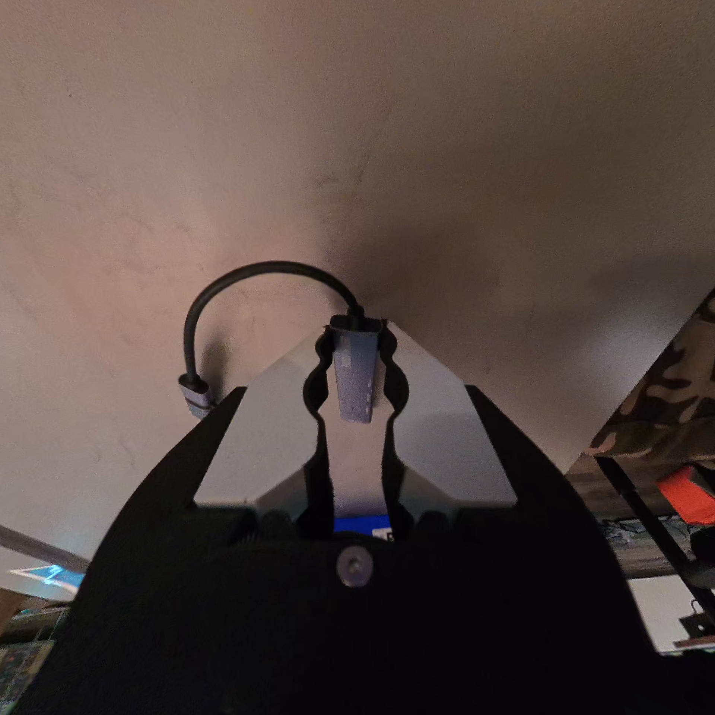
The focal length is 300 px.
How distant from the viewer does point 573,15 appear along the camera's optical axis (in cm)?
9.3

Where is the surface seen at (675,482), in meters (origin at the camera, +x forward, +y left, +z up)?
(1.929, -2.044, -0.801)

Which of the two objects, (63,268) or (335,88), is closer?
(335,88)

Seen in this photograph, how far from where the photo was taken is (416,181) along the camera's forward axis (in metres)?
0.12

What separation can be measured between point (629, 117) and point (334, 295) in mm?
133

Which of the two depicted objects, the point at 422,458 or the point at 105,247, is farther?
the point at 105,247

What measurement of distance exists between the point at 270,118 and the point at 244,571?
13.1 cm

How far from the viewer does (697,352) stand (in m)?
0.24

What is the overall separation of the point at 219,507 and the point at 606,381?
255mm

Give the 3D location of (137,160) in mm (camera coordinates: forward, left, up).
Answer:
(110, 81, 72)

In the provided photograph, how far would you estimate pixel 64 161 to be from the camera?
108 millimetres

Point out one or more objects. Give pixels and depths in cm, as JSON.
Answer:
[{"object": "desk", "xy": [348, 135], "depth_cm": 10.9}, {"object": "grey hub", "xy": [354, 371], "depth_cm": 15.5}, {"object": "plug", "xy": [195, 394], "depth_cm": 17.4}]

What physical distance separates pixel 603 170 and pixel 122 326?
0.23 metres

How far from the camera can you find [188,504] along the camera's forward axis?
0.06 m

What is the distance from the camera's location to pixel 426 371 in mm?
100

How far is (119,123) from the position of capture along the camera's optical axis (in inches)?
4.03

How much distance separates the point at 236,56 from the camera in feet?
0.31

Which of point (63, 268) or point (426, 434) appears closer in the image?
point (426, 434)
